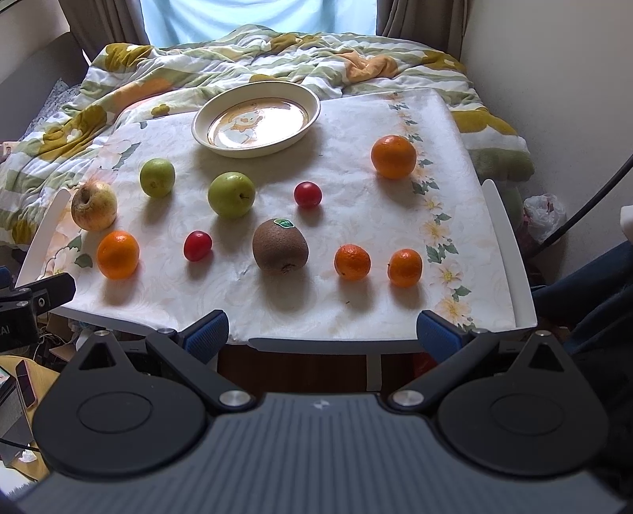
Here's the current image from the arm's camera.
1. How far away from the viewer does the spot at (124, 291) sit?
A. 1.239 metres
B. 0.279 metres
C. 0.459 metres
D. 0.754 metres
B. 0.279 metres
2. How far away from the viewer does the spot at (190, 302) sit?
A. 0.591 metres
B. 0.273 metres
B. 0.273 metres
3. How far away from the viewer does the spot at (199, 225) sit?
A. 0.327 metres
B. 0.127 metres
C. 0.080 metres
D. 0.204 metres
A. 0.327 metres
